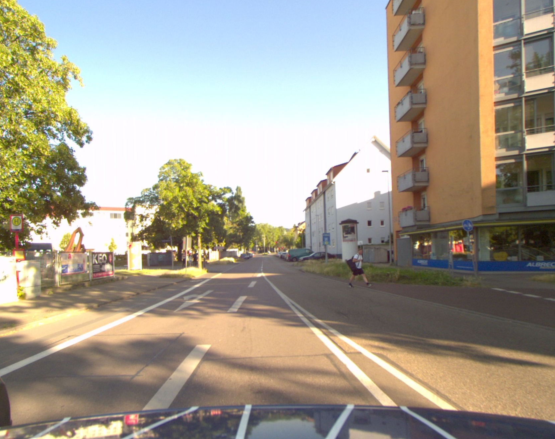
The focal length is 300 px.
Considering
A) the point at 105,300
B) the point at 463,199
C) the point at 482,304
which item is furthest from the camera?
the point at 463,199

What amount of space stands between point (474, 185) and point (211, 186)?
1729 centimetres

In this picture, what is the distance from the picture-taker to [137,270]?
83.1 ft

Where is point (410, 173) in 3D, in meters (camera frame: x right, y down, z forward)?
(9.32, -3.10, 23.32)

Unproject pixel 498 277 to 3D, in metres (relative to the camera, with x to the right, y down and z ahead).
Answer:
(11.15, 3.06, 16.42)

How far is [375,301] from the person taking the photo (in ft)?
34.4

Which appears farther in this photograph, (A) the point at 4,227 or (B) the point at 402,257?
(B) the point at 402,257

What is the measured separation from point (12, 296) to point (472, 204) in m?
22.0

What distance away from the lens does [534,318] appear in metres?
7.87

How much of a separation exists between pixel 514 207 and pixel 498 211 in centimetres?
70

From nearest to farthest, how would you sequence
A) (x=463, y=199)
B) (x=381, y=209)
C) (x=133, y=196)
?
(x=463, y=199)
(x=133, y=196)
(x=381, y=209)

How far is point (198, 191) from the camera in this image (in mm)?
23174

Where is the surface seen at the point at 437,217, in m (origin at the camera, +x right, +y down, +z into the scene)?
(10.53, 0.03, 21.68)

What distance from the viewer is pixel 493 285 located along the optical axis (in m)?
13.5

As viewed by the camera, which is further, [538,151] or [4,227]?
[538,151]

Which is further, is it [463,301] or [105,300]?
[105,300]

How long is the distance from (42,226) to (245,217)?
159ft

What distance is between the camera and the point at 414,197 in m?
24.9

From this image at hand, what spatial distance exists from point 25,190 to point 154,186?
2826 cm

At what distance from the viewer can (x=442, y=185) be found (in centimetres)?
2122

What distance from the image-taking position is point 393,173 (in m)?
28.7

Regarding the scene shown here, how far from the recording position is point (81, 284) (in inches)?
575

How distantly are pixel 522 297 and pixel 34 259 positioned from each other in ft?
59.0
